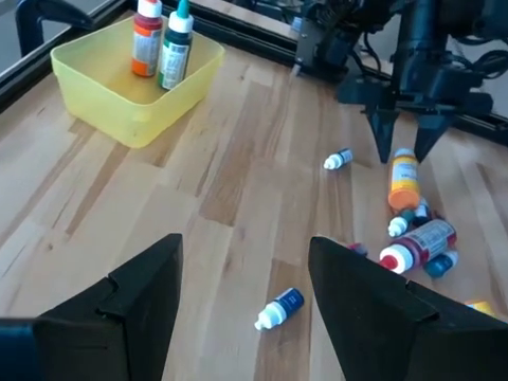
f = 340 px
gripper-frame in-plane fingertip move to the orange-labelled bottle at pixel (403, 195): right: 21.0 cm, down: 8.8 cm
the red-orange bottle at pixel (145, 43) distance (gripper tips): 40.8 cm
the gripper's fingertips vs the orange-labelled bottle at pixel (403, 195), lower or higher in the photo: lower
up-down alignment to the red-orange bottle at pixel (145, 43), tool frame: up: 8.6 cm
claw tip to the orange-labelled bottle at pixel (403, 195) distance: 37.1 cm
